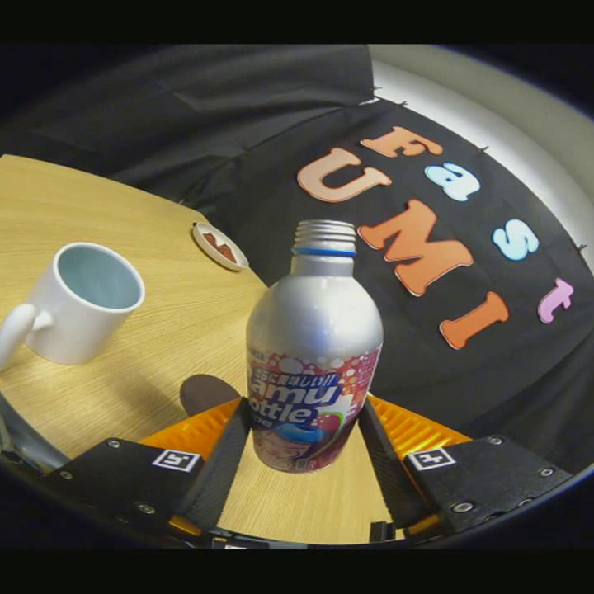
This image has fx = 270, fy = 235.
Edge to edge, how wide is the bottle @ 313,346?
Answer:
6.2cm
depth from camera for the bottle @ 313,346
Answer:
10.4cm
